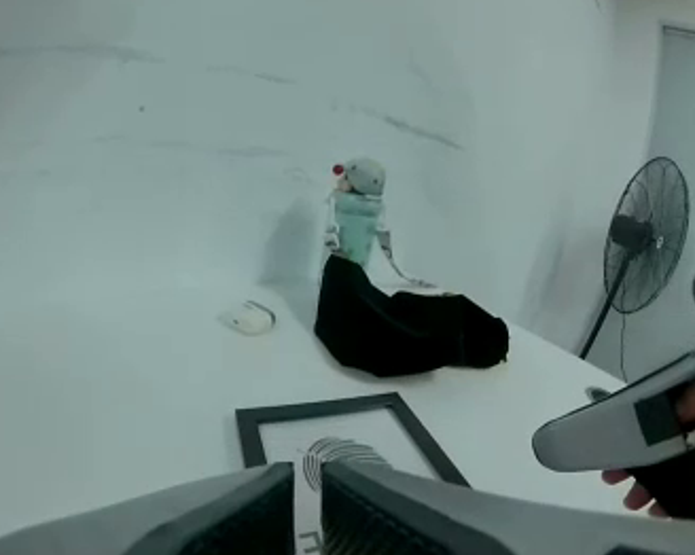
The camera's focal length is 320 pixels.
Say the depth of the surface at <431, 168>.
approx. 69.8 centimetres
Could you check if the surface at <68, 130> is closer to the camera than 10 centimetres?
no
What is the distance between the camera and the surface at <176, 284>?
approx. 41.3 centimetres
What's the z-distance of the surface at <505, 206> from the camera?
approx. 102.7 centimetres
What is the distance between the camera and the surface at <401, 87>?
approx. 56.3 centimetres
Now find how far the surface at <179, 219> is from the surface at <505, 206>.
approx. 99.5 centimetres
